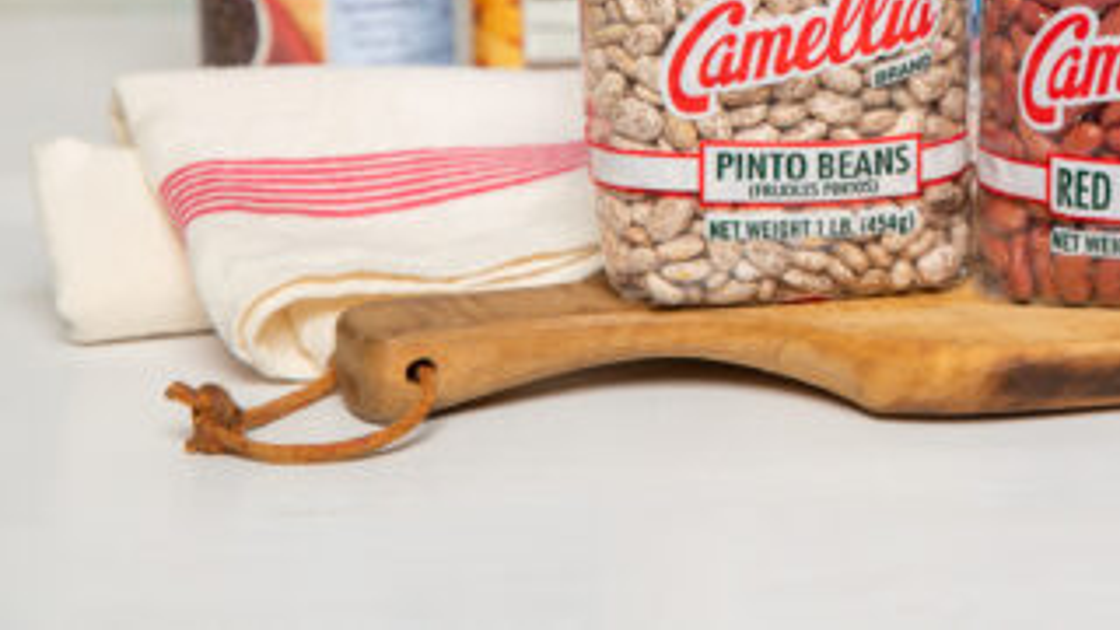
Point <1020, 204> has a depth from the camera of 1.094 m.
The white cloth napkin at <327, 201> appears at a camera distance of 1.159 m.
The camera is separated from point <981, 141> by 1.104 m.
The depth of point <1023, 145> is 1.089 m.
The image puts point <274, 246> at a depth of 1.122 m.
